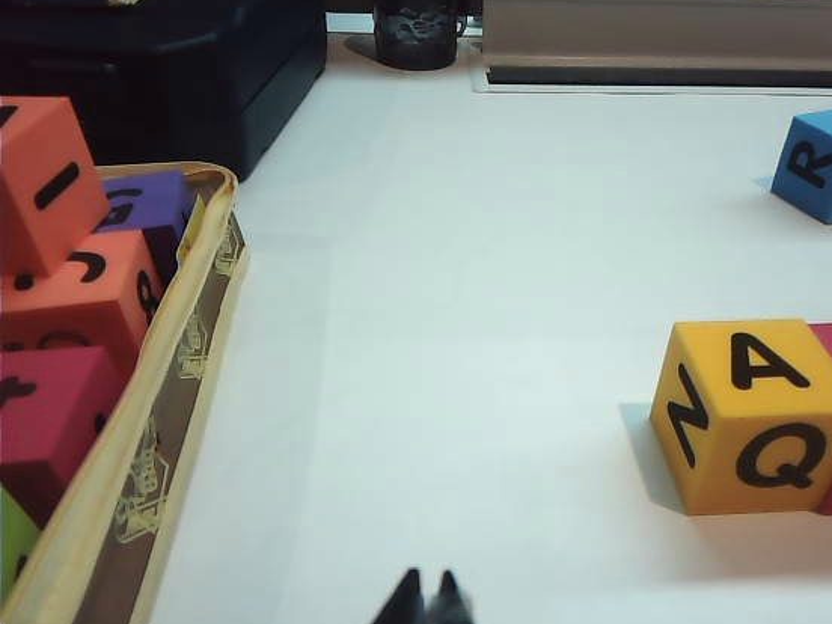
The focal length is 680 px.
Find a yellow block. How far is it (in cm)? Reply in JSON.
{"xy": [758, 415], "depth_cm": 21.9}
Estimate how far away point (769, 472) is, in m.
0.236
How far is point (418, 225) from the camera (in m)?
0.402
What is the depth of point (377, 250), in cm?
37.9
